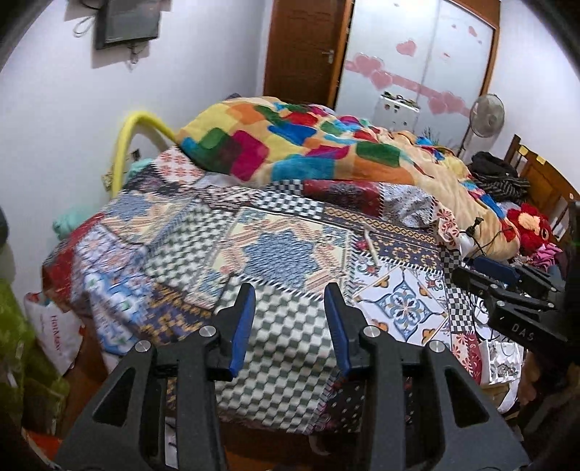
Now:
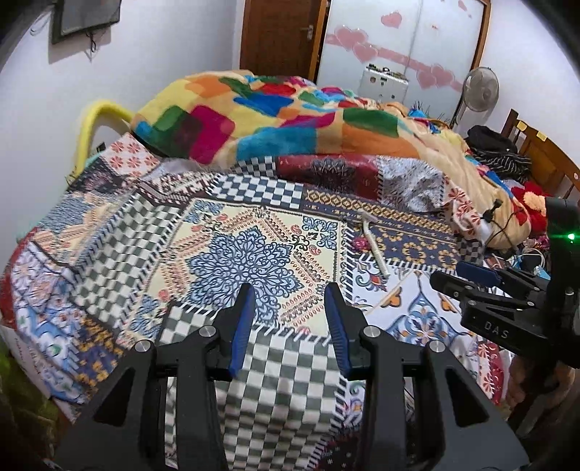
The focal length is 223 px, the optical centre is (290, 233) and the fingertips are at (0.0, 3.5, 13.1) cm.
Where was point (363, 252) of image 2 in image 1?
[363, 251]
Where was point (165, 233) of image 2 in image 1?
[223, 229]
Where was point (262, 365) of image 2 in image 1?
[294, 313]
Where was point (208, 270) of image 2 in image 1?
[257, 254]
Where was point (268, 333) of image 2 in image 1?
[298, 295]
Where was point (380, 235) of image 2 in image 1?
[376, 241]
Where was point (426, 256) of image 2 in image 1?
[411, 257]
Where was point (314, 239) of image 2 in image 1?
[329, 240]
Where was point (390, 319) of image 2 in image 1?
[380, 295]
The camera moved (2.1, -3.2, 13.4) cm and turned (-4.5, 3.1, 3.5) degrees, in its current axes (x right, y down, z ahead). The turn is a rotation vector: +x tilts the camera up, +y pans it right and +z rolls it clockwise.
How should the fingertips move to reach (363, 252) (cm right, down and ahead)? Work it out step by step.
In image 1: (363, 251)
Lens distortion: small
Corrected for the turn = (363, 251) rotated by (4.5, -3.1, -3.5) degrees = (350, 229)
Disparity in y = 229 − 252 = -23 px
Pixels from centre = 229 − 233 = -4 px
Depth = (focal length × move down − pixels from centre × move ahead) ÷ disparity = (223 × (-3.2) − (-4) × 13.4) ÷ (-23) = (-713.6 − (-53.6)) ÷ (-23) = -660 ÷ (-23) = 28.7 cm
Right of the camera ≈ 9.8 cm
Down from the camera ≈ 2.6 cm
From the fingertips = (right, down, depth) − fingertips = (9.8, 2.6, 28.7) − (0.0, 3.5, 13.1) = (9.8, -0.9, 15.6) cm
Would the fingertips close on that exact spot? no
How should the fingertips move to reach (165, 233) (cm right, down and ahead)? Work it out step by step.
In image 1: (223, 229)
Lens distortion: too large to triangulate
Depth ≈ 28.1 cm
Right of the camera ≈ -17.8 cm
Down from the camera ≈ 0.0 cm
From the fingertips = (right, down, depth) − fingertips = (-17.8, 0.0, 28.1) − (0.0, 3.5, 13.1) = (-17.8, -3.5, 15.0) cm
Would the fingertips close on that exact spot? no
